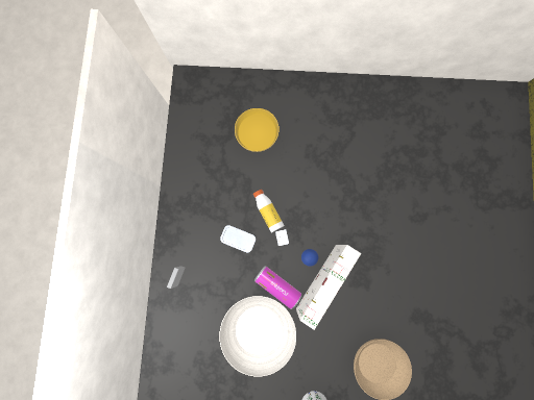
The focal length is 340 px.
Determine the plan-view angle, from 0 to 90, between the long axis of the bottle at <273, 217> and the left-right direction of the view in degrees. Approx. 62 deg
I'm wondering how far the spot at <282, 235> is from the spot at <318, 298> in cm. Approx. 18 cm
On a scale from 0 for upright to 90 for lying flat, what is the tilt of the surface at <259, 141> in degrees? Approx. 90 deg
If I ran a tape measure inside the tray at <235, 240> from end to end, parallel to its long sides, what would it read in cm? Approx. 9 cm
